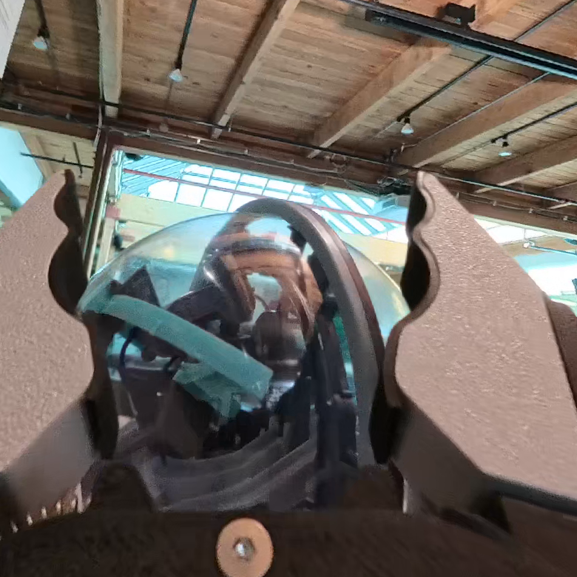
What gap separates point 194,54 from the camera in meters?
4.331

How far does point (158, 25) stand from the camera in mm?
3887

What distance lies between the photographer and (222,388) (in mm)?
152

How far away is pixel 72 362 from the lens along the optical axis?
7.4 cm

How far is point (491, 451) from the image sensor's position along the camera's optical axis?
0.229 feet

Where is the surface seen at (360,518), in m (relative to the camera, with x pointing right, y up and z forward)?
(0.007, -0.024, 0.058)

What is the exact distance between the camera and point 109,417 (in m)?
0.079

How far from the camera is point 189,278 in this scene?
159 mm

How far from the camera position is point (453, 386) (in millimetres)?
77

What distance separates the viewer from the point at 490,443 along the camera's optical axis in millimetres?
70

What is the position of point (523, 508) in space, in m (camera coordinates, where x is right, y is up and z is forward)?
(0.027, -0.025, 0.065)
